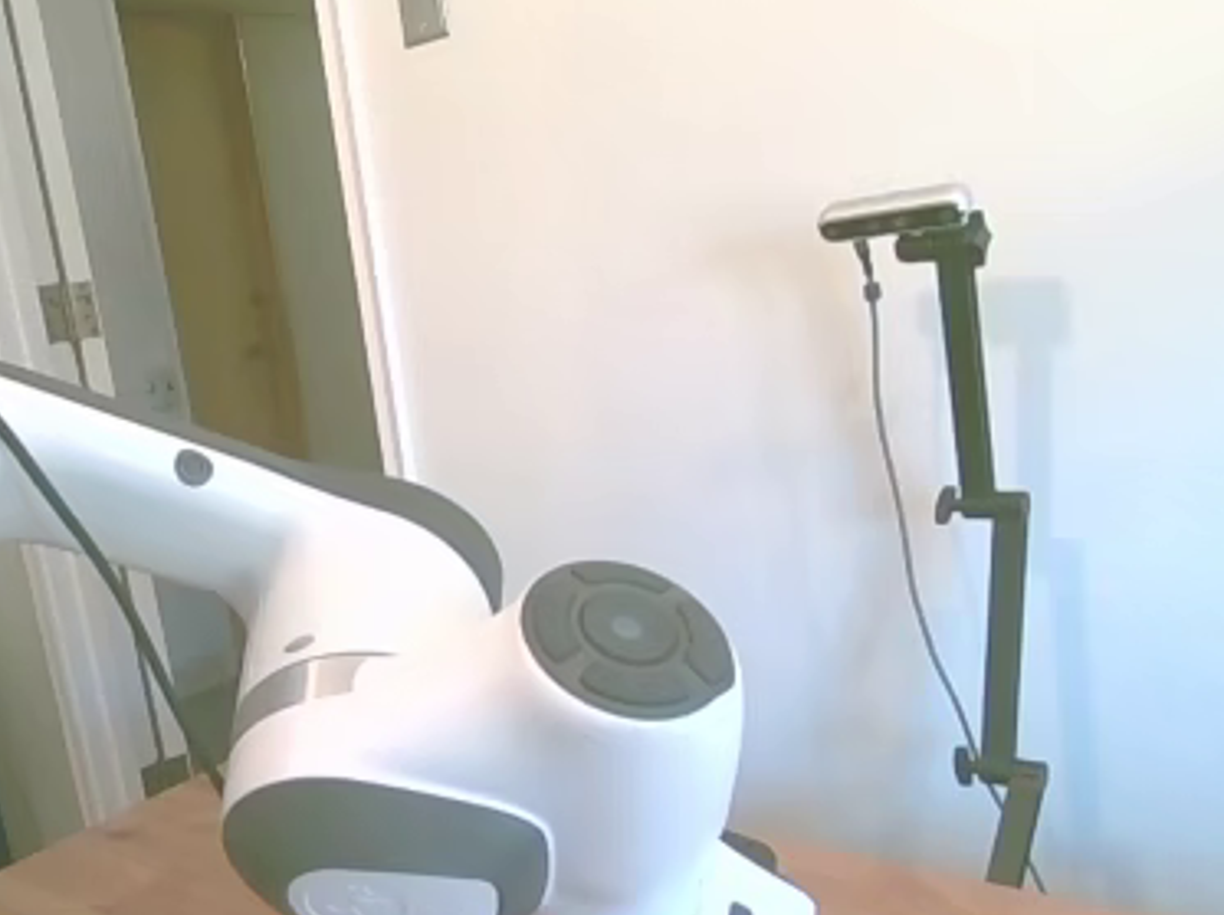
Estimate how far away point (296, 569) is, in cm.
47.6
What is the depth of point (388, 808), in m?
0.401
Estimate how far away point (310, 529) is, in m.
0.479
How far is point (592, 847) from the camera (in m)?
0.419
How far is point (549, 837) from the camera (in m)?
0.417
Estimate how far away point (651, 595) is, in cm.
41.5
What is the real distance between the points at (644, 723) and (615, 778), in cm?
2.3
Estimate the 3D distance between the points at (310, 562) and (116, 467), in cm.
7.7
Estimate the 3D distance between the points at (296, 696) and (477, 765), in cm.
6.8
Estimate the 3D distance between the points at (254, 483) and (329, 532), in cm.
3.3
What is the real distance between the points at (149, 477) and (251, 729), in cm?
9.8
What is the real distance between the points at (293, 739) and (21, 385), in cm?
15.3
